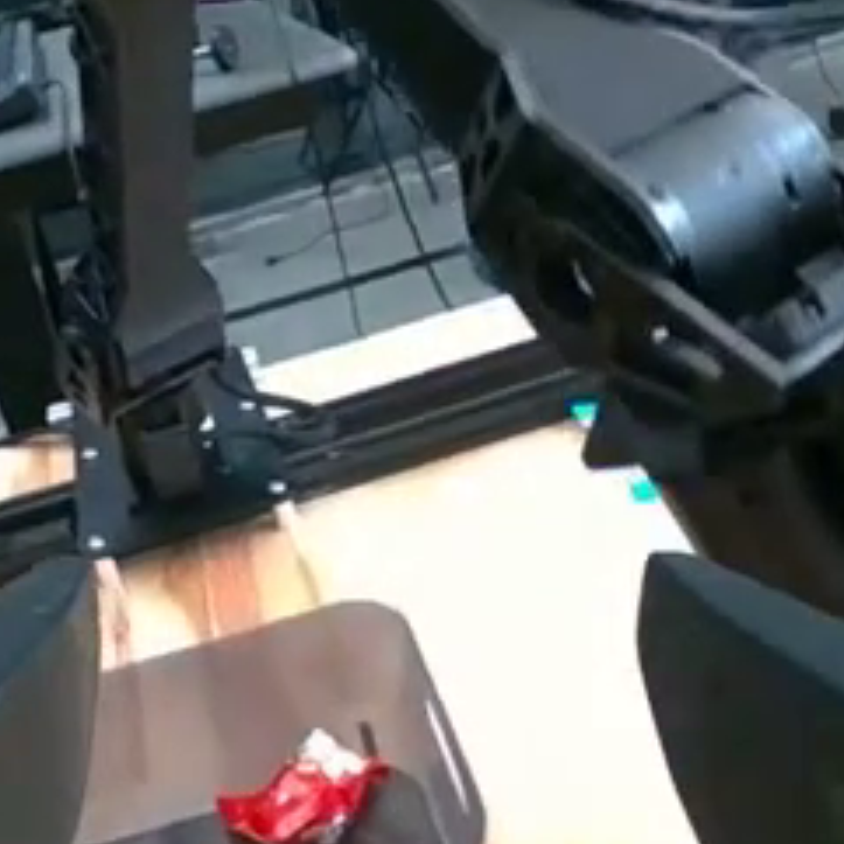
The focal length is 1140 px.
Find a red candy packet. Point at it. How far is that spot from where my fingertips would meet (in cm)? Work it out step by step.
Where the fingertips would meet: at (387, 599), depth ≈ 10.9 cm
Red candy packet: at (299, 814), depth ≈ 41.8 cm
Forward = object depth − fingertip depth = 41.8 − 10.9 = 30.9 cm
Right of the fingertips ≈ -0.2 cm
Down from the fingertips ≈ 13.2 cm
Total distance = √(forward² + right² + down²) = √(30.9² + (-0.2)² + 13.2²) = 33.6 cm
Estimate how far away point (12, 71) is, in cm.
114.9
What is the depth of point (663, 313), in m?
0.25
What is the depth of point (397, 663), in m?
0.44
